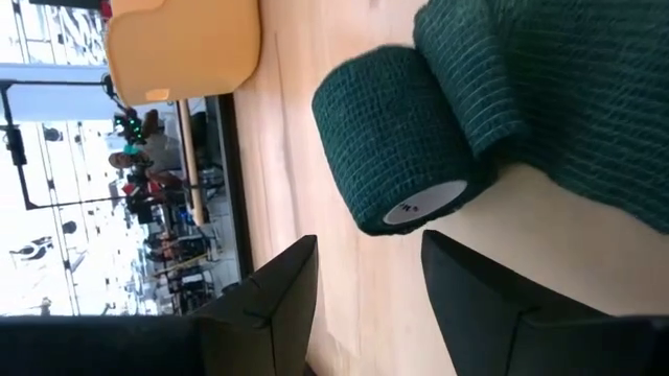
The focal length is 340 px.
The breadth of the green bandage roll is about forty-two millimetres.
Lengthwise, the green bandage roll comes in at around fifty-nine millimetres.
